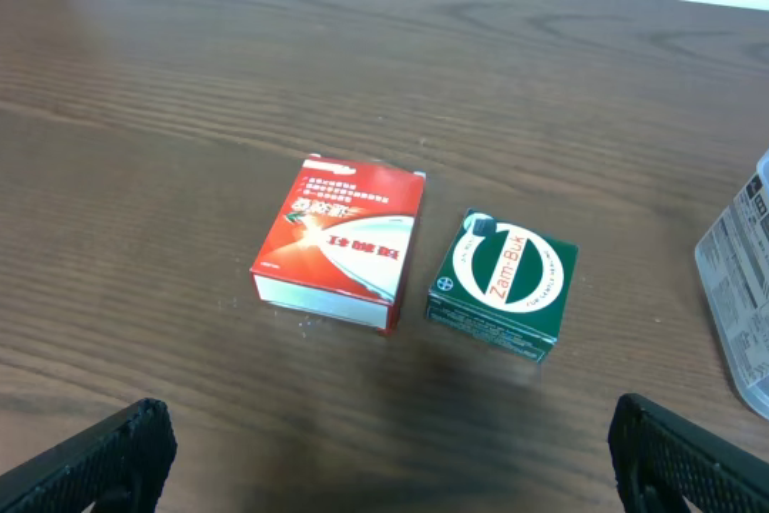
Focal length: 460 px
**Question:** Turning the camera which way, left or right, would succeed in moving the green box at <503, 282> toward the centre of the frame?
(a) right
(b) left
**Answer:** (a)

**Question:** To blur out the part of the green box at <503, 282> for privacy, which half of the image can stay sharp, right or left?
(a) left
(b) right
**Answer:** (a)

